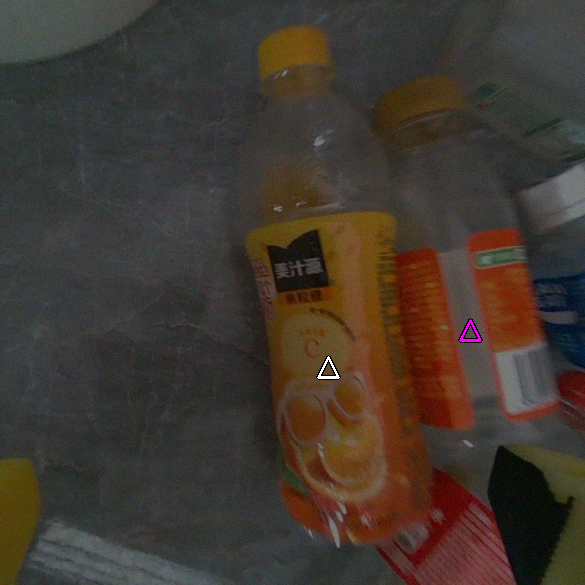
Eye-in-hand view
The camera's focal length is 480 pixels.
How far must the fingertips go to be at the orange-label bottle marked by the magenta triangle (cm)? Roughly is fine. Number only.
13
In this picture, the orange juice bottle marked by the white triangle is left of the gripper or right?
right
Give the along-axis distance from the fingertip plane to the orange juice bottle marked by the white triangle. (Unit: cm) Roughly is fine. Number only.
8
